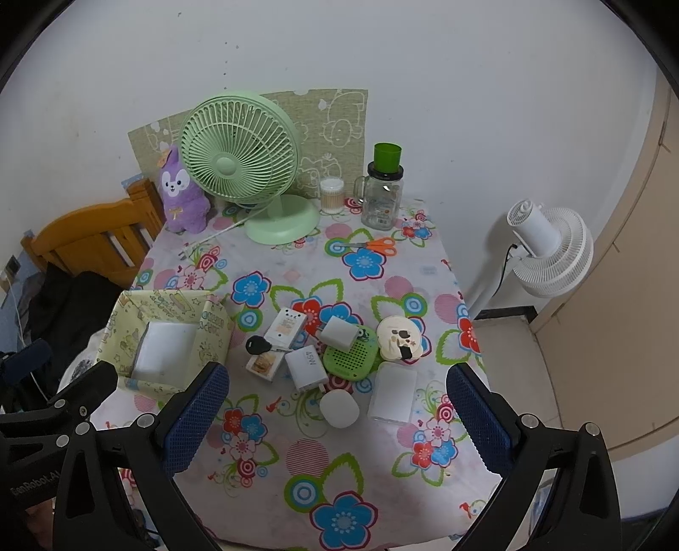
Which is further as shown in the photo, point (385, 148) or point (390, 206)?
point (390, 206)

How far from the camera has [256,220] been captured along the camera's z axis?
0.562 meters

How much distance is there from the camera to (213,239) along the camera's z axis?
0.561 metres

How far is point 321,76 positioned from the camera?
0.406 m

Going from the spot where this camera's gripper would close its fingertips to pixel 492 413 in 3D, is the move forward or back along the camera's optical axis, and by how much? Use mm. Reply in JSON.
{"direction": "back", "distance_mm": 58}

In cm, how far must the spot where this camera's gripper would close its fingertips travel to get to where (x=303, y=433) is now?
25.1

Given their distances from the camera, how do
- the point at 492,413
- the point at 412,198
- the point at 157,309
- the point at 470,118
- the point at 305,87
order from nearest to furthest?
the point at 492,413 → the point at 157,309 → the point at 305,87 → the point at 470,118 → the point at 412,198

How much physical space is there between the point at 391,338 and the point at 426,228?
0.313 m

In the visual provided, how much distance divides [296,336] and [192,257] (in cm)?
33.0

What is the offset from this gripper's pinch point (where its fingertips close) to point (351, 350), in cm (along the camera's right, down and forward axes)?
(2.0, 5.5, 25.8)

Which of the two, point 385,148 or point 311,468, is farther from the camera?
point 385,148

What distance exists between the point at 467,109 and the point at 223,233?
2.154ft

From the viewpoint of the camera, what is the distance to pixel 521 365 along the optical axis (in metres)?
1.086

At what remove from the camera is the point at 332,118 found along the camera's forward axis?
48.9 cm

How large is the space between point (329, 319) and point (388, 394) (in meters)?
0.162

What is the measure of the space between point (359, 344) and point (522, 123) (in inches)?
27.24

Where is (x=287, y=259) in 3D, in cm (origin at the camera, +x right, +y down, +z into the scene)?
(-10.1, -6.2, 51.5)

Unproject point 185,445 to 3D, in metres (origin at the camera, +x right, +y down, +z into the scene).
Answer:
(-0.053, 0.054, 0.068)

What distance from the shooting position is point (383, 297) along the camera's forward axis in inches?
17.97

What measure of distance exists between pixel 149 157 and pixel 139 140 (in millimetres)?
60

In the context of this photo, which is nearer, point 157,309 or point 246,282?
point 157,309

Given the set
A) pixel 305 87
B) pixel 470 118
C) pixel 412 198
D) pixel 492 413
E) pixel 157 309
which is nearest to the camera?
pixel 492 413

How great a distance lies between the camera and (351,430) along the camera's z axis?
0.321 m

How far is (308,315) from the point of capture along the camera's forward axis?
436mm

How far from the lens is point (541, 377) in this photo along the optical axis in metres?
1.030

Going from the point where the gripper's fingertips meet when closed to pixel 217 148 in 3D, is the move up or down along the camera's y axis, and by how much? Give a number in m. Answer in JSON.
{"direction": "up", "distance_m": 0.251}

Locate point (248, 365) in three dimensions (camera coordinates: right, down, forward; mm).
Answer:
(-131, 111, 358)
